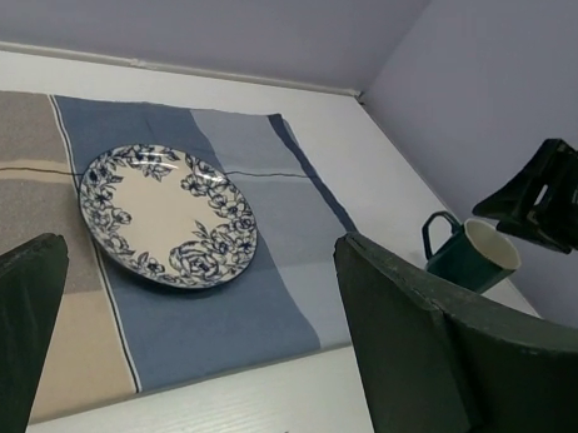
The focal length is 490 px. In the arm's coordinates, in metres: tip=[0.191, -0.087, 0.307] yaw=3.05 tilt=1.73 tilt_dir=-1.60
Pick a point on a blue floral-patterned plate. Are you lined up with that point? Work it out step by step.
Blue floral-patterned plate: at (162, 212)
Going straight down, the gripper lands: below the picture
Error right in the picture: about 0.057 m
Error up in the picture: about 0.311 m
Picture right, in the arm's axes = (cos(yaw), sin(yaw)) = (cos(3.05), sin(3.05)) = (-0.996, 0.091)
Picture up, in the arm's axes = (-sin(yaw), cos(yaw)) = (-0.091, -0.996)
Move = error right * picture right + error up * picture up = 0.057 * (-0.996, 0.091) + 0.311 * (-0.091, -0.996) = (-0.085, -0.305) m
Goal = tip + move = (0.191, -0.087) + (-0.085, -0.305) = (0.106, -0.392) m
Length of the move = sqrt((-0.085)^2 + (-0.305)^2) = 0.317 m
Lined up (within 0.02 m)? 0.317 >= 0.02, so no
